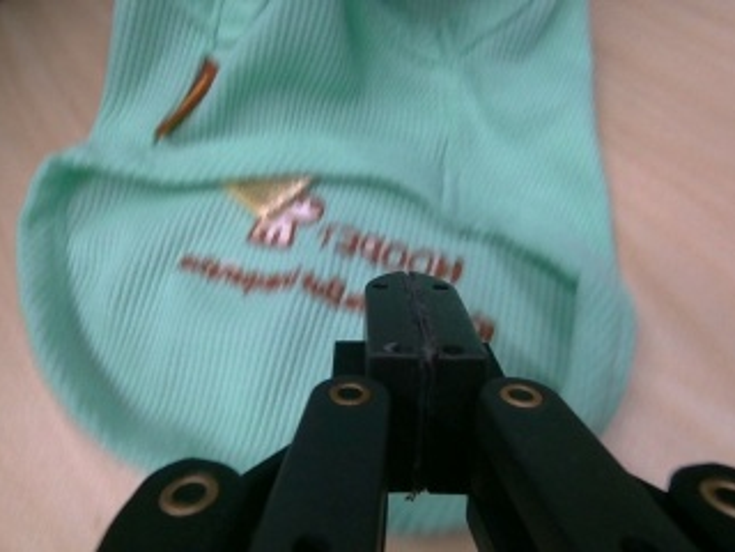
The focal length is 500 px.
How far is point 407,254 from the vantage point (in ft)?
0.477

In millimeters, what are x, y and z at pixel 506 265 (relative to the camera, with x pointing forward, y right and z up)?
(140, 38, 3)

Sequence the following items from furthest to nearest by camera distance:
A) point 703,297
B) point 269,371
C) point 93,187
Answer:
1. point 93,187
2. point 703,297
3. point 269,371

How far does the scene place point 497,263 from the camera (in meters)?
0.140

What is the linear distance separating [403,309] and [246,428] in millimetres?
52

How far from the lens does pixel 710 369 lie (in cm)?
13.1

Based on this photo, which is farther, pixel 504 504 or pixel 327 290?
pixel 327 290

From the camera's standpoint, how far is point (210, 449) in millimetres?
113

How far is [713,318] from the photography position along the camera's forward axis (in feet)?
0.449

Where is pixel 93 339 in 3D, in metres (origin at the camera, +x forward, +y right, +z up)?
(0.144, -0.081, -0.019)

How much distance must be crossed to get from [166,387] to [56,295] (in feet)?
0.184

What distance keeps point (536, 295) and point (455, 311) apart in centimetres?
5.7

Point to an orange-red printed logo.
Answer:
(329, 247)

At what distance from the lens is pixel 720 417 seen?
12.6 centimetres

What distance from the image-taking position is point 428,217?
15.6 centimetres

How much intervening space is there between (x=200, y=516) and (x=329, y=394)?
0.022 metres

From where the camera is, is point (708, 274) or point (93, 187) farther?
point (93, 187)

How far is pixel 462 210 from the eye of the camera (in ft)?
0.504
